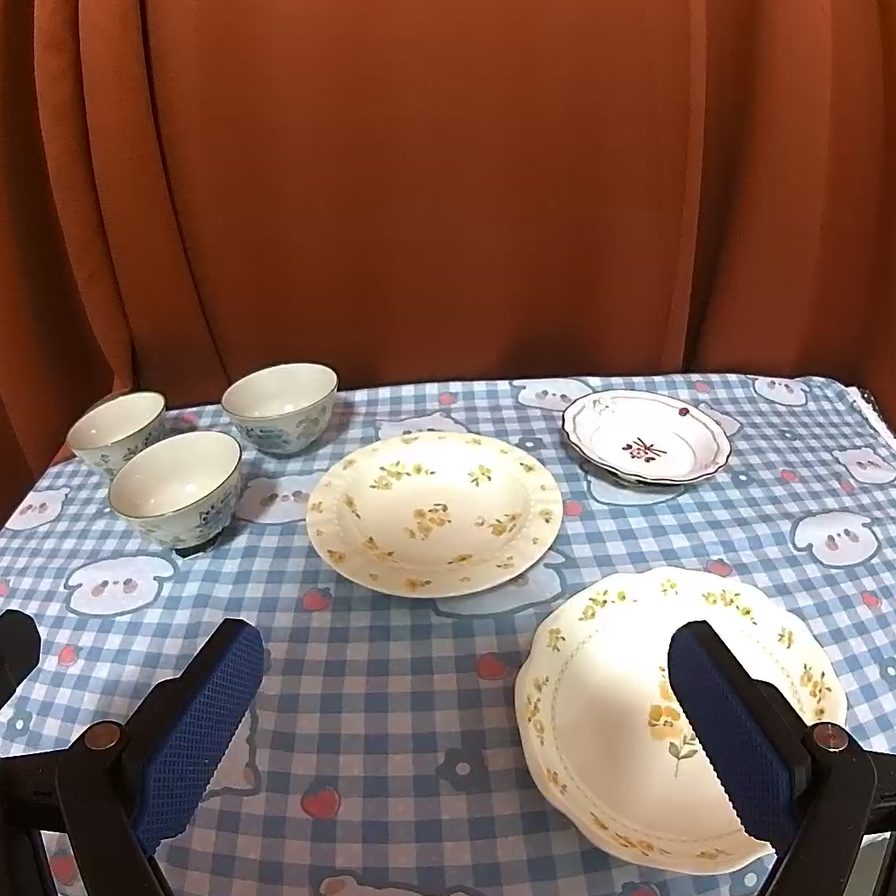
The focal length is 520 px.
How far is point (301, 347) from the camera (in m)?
0.610
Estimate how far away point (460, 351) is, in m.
0.637
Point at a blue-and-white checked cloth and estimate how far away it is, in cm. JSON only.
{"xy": [371, 816], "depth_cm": 24.6}
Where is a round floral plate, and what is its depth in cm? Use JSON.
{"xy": [427, 513], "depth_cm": 45.0}
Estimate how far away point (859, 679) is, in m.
0.290
